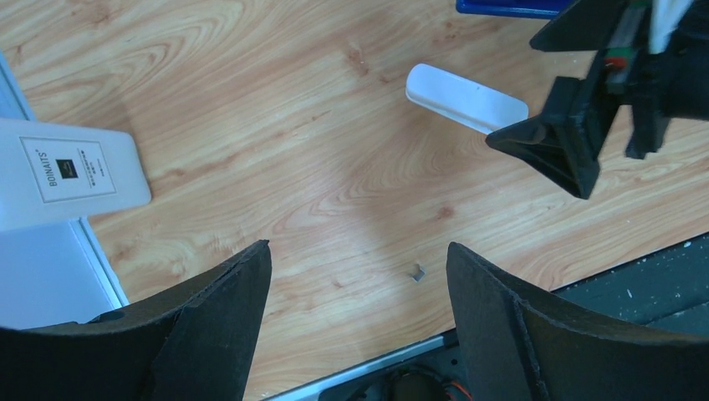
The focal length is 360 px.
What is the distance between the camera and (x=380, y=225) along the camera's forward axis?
36.3 cm

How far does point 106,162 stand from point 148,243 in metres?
0.10

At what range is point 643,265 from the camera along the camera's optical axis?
1.158 ft

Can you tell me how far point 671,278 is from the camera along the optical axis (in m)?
0.35

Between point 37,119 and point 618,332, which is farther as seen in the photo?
point 37,119

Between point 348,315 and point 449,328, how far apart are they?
105 mm

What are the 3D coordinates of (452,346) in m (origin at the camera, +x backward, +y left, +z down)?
(-0.369, -0.094, 0.146)

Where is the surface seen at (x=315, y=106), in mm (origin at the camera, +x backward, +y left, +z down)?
(-352, 44, -95)

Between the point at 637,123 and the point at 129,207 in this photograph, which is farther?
the point at 129,207

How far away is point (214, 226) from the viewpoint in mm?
371

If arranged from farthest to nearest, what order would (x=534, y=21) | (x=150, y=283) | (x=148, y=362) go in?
(x=150, y=283)
(x=534, y=21)
(x=148, y=362)

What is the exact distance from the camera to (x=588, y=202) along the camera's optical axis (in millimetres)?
350

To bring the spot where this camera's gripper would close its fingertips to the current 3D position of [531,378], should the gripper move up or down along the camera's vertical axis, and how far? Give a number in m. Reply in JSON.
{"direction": "down", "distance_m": 0.019}

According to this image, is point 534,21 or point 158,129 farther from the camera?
point 158,129

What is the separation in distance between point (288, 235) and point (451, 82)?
0.21 metres

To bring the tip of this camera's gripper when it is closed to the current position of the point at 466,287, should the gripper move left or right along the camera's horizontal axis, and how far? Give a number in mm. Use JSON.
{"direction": "right", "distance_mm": 36}

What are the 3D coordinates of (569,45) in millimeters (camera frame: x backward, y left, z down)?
(-259, -151, -115)

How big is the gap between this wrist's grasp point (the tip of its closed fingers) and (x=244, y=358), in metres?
0.06

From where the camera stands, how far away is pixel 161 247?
37.6 centimetres

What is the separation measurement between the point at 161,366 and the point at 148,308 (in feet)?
0.05

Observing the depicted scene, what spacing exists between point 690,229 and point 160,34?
1.809 feet

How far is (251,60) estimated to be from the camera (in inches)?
13.74

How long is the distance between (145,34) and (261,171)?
0.17 metres

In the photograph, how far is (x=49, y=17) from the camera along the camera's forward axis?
0.35m

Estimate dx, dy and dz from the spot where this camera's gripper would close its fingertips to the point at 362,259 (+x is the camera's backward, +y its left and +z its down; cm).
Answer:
(-21.8, -0.3, 3.9)

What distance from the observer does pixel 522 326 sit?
0.261 feet

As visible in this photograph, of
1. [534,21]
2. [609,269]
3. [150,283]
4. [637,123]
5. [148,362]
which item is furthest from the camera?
[150,283]
